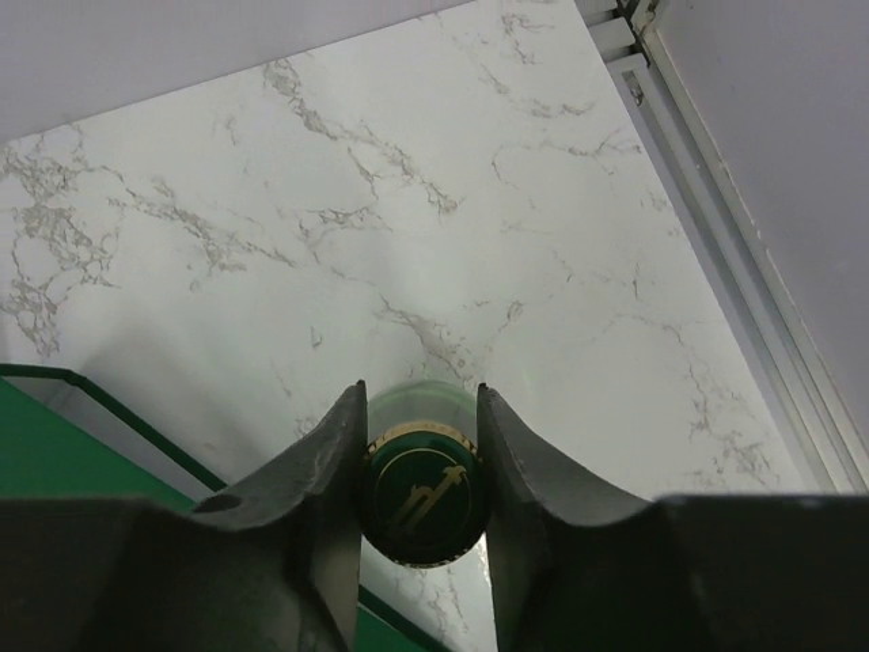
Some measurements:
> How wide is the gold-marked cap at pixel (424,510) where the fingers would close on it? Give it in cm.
2.4
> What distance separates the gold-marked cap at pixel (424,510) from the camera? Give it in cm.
10.0
